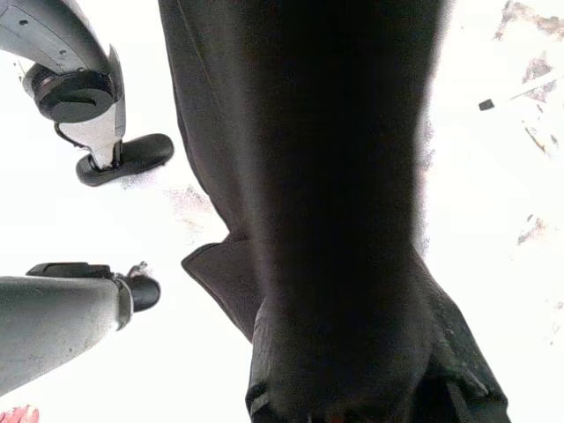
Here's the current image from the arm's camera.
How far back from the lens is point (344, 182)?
0.08 m

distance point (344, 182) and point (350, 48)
0.03 m

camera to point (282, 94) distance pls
0.08 m

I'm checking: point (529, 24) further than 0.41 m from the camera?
Yes

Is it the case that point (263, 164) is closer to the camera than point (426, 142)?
Yes

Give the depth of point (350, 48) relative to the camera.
0.07 m

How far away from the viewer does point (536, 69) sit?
1.00 m

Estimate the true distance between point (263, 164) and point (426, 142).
0.87 m

